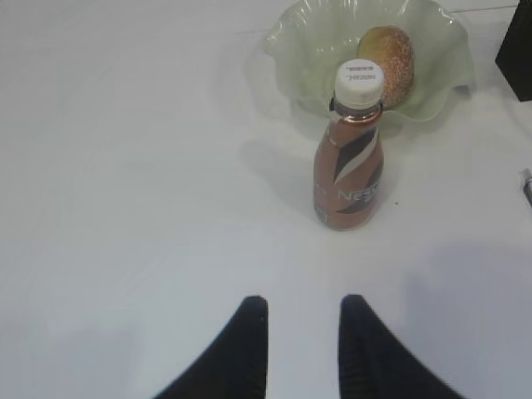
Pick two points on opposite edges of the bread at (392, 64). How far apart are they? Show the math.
Physical size ~ 7.9 cm
Opposite edges: (372, 28), (409, 93)
Size in the image = sqrt((409 - 372)**2 + (93 - 28)**2) = 75 px
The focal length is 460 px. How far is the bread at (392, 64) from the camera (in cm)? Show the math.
Depth = focal length * physical size / size in the image = 460 * 7.9 / 75 = 48.5 cm
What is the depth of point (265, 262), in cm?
41.2
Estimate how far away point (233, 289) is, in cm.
39.9
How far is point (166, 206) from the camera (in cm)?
44.9
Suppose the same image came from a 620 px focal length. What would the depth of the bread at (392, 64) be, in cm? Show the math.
Depth = focal length * physical size / size in the image = 620 * 7.9 / 75 = 65.3 cm
